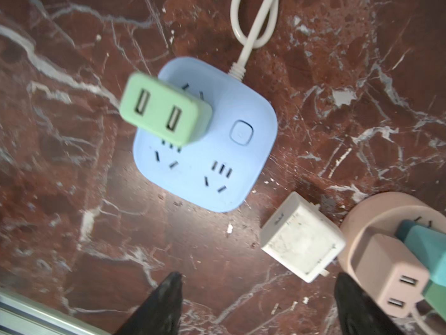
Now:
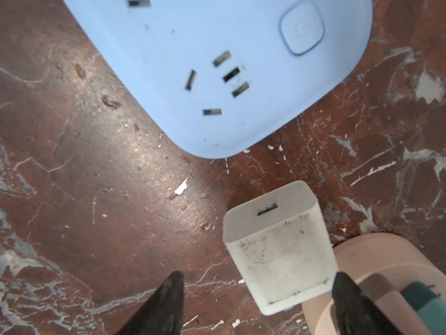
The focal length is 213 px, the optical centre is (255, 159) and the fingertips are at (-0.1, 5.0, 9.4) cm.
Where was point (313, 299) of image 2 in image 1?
[335, 259]
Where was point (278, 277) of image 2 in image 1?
[301, 255]
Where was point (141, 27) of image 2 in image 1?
[178, 173]
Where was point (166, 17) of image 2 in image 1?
[186, 163]
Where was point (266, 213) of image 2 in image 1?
[279, 221]
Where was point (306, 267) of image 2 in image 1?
[315, 242]
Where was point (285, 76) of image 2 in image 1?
[246, 154]
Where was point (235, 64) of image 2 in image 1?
[221, 164]
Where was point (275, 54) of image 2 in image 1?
[236, 150]
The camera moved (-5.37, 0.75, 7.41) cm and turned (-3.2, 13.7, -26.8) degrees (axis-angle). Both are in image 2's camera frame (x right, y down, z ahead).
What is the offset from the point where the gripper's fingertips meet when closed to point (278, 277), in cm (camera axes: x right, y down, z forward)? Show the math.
In image 1: (301, 255)
Lens distortion: small, but non-square pixels can throw off triangulation
Depth by eye ≈ 12.0 cm
Right of the camera ≈ 1.3 cm
Down from the camera ≈ 6.2 cm
Offset = (right, down, depth) − fingertips = (1.3, 6.2, 12.0) − (-0.1, 5.0, 9.4) = (1.4, 1.2, 2.6) cm
Would closing now pinch that exact spot? no
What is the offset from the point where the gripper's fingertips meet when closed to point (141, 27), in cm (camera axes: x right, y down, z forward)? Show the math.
In image 1: (178, 173)
Lens distortion: small, but non-square pixels can throw off triangulation
Depth by eye ≈ 7.6 cm
Right of the camera ≈ -4.1 cm
Down from the camera ≈ -4.4 cm
Offset = (right, down, depth) − fingertips = (-4.1, -4.4, 7.6) − (-0.1, 5.0, 9.4) = (-4.0, -9.4, -1.8) cm
Would closing now pinch that exact spot? no
